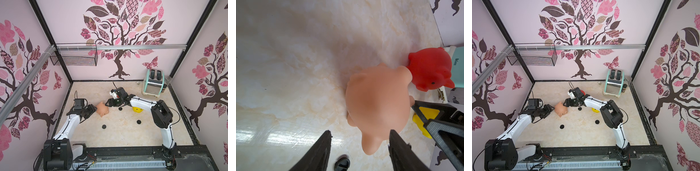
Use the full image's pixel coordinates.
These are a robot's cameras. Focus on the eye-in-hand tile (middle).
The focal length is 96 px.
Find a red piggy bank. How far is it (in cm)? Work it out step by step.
Location: (428, 69)
Edges: (427, 48), (432, 89)
Size in pixels = sqrt((432 - 427)^2 + (89 - 48)^2) = 41 px
Real size: about 11.0 cm
Distance = focal length * real size / size in pixels = 96 * 11.0 / 41 = 25.8 cm
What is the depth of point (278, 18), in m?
0.122
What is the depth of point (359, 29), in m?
0.194
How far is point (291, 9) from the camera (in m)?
0.128
